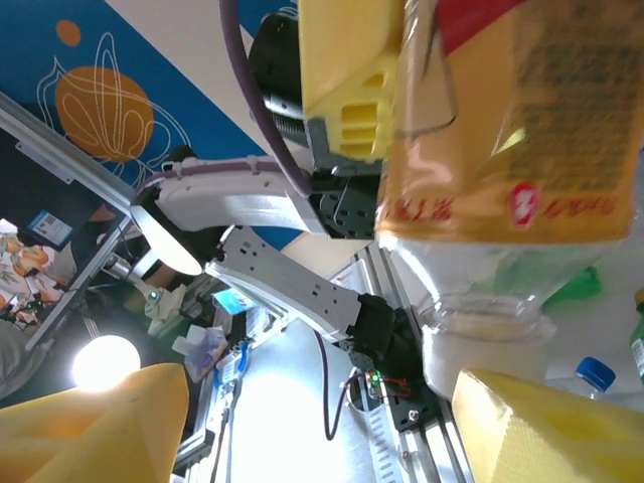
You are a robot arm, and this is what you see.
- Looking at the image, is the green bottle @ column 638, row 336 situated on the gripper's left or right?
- right
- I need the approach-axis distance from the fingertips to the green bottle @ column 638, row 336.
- 0.225 meters
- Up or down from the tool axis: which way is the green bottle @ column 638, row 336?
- down
